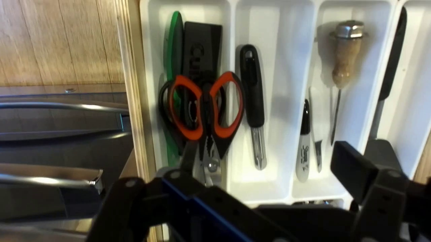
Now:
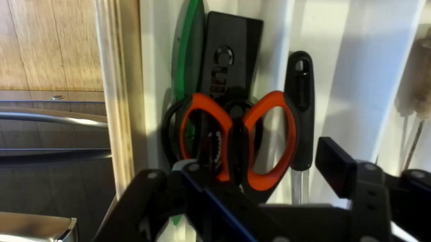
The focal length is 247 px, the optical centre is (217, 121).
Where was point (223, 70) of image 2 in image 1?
[197, 59]
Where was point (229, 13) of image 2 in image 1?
[199, 22]
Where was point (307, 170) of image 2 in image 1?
[261, 128]
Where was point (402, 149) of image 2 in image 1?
[331, 111]
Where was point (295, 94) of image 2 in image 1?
[246, 74]
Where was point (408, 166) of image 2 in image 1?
[336, 125]
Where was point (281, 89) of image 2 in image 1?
[232, 70]
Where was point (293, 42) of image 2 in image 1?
[244, 38]
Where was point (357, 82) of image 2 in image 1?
[289, 64]
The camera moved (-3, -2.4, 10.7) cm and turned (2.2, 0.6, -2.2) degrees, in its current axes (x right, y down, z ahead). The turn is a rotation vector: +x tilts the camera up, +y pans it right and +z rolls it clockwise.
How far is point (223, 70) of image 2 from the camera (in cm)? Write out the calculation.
Match in image 1: (197, 59)
Lens distortion: small
Without the rotation = (197, 59) rotated by (-2.2, -0.6, 2.2) degrees = (197, 68)
Parallax in x = 197 - 223 = -26 px
Pixels from centre = 197 - 217 = -20 px
Depth = (focal length · move right - pixels from centre · move ahead) / parallax = (247 · (-3) - (-20) · 10.7) / (-26) = (-741 - (-214)) / (-26) = -527 / (-26) = 20.3 cm
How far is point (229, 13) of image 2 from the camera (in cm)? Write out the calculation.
Match in image 1: (199, 22)
Lens distortion: small
Without the rotation = (199, 22) rotated by (-2.2, -0.6, 2.2) degrees = (200, 32)
Parallax in x = 200 - 229 = -29 px
Pixels from centre = 200 - 217 = -17 px
Depth = (focal length · move right - pixels from centre · move ahead) / parallax = (247 · (-3) - (-17) · 10.7) / (-29) = (-741 - (-181.9)) / (-29) = -559.1 / (-29) = 19.3 cm
